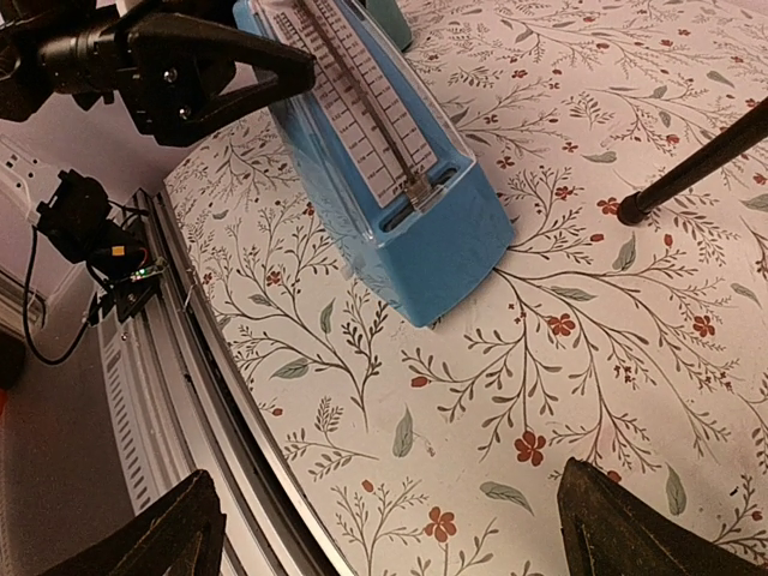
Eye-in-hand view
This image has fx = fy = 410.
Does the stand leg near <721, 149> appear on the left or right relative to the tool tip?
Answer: Right, I think.
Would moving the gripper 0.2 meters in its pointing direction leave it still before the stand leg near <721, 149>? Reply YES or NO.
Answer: NO
